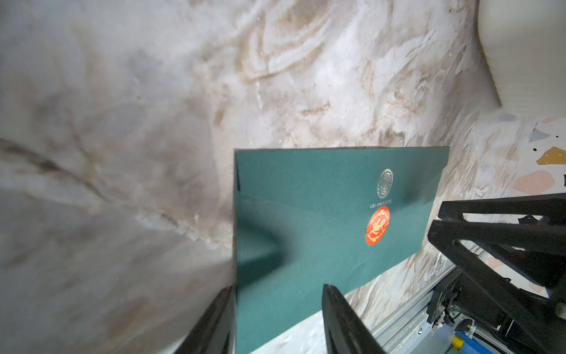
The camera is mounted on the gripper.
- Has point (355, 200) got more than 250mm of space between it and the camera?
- No
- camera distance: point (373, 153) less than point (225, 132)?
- No
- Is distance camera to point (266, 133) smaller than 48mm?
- No
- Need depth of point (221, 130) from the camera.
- It's about 74mm away.
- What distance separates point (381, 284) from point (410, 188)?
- About 91mm apart.
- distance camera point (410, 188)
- Around 171mm.
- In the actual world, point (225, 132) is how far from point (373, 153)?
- Around 97mm, point to point.
